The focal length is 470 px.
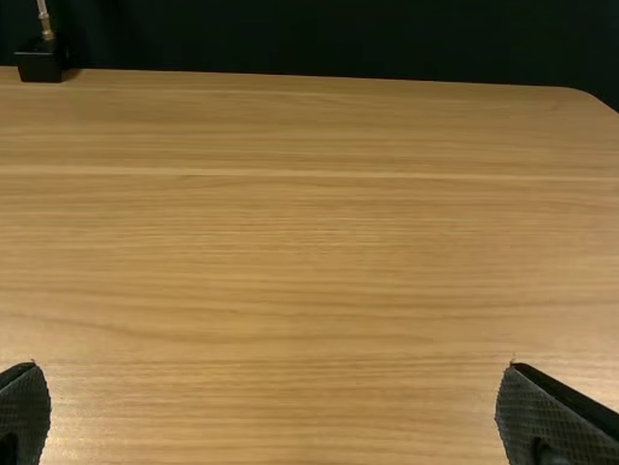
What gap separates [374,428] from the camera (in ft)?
0.791

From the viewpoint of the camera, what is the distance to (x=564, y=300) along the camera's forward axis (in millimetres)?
329

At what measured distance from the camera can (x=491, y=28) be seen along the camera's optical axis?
615mm

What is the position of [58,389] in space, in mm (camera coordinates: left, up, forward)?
(130, -82, 234)

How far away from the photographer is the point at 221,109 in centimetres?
50.2

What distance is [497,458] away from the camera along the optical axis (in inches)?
9.35

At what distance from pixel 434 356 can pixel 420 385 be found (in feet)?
0.078

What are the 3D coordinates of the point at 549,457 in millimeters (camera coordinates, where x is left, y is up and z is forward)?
(-41, -39, 85)

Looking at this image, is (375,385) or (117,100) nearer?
(375,385)

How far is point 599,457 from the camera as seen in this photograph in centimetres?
7.0

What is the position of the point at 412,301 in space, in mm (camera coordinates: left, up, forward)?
(-66, -45, 312)

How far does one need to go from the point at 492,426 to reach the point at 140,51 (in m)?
0.565

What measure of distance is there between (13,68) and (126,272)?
0.408 metres

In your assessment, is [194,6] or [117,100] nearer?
[117,100]

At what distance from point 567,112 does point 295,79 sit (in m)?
0.333

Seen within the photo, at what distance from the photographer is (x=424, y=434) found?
0.242 meters

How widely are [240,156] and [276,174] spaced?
44mm

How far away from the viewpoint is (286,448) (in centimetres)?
22.7

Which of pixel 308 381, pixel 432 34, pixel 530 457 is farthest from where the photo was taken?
pixel 432 34

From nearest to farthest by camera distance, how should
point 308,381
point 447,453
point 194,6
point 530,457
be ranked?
point 530,457 → point 447,453 → point 308,381 → point 194,6

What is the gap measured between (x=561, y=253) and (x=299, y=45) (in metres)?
0.404

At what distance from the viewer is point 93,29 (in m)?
0.560

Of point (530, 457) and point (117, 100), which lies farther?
point (117, 100)
